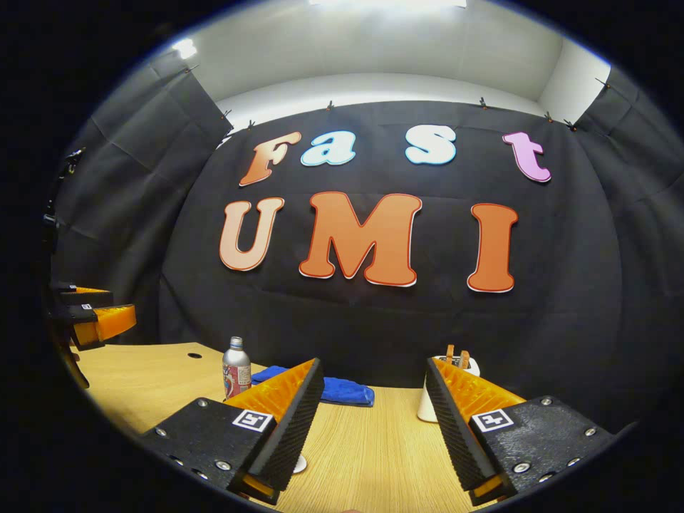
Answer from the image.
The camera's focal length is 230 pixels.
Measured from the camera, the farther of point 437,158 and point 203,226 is point 203,226.
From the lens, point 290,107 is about 42.0in away.
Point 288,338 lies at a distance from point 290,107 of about 54.0in.
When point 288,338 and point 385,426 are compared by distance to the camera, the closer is point 385,426.
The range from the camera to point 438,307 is 23.9in.
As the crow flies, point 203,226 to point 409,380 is 44.4in.
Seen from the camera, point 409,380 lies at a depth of 23.8in.
